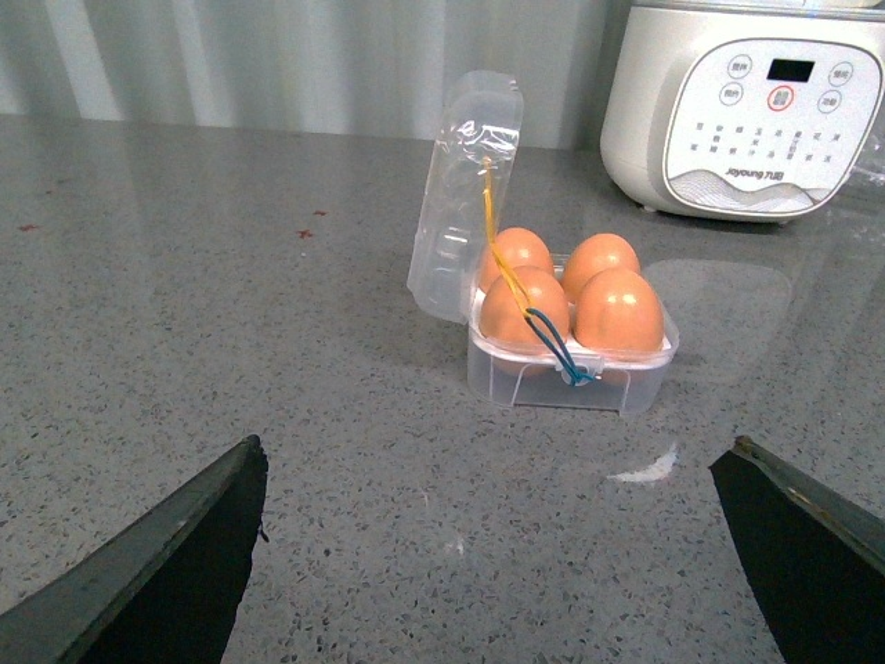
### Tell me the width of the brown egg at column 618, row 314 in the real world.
About 3.9 centimetres across.

